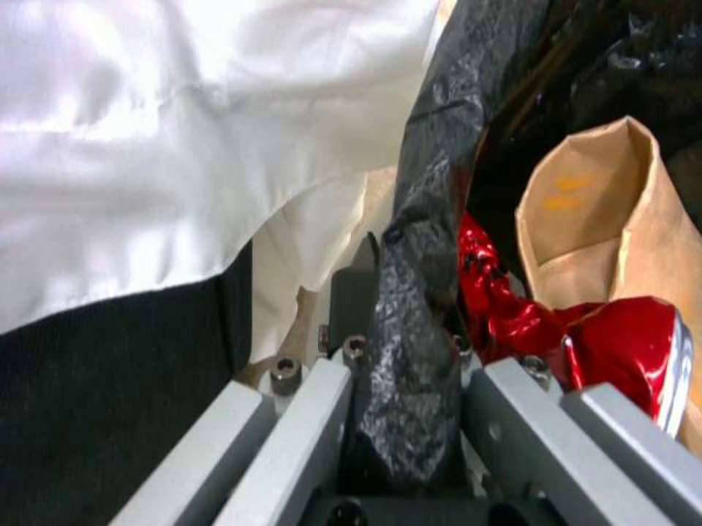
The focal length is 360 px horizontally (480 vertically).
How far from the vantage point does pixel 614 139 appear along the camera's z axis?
6.57 inches

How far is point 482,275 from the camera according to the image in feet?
0.483

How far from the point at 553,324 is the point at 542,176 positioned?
77 mm

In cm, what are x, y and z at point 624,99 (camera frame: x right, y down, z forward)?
(13.2, -5.7, 16.9)

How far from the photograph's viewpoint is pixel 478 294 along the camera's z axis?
5.62 inches

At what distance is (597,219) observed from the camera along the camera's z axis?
185mm

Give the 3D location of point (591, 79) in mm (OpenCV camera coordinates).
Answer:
(115, -64, 167)

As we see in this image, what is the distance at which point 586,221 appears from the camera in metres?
0.187

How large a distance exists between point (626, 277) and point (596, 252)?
1.01 inches

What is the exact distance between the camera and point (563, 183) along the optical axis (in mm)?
179

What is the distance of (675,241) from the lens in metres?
0.175

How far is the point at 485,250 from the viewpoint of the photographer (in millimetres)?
151

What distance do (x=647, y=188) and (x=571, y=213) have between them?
0.108 ft

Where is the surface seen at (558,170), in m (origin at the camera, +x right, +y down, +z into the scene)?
(0.104, -0.033, 0.176)

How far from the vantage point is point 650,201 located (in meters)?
0.158
